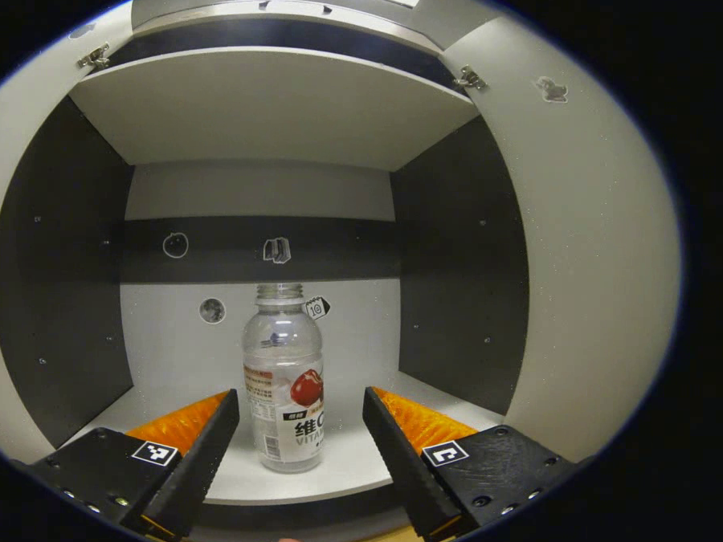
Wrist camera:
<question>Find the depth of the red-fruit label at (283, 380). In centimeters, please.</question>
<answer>Approx. 14.6 cm.</answer>
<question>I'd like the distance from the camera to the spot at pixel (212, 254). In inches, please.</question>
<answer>Approx. 12.6 in.</answer>
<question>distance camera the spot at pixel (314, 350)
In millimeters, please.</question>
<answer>Approx. 164 mm.</answer>
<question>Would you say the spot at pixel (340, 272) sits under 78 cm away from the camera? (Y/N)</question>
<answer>Y.</answer>
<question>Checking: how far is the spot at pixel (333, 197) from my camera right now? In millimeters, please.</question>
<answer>Approx. 406 mm.</answer>
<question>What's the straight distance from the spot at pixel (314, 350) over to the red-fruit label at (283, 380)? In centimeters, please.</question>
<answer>Approx. 3.1 cm.</answer>
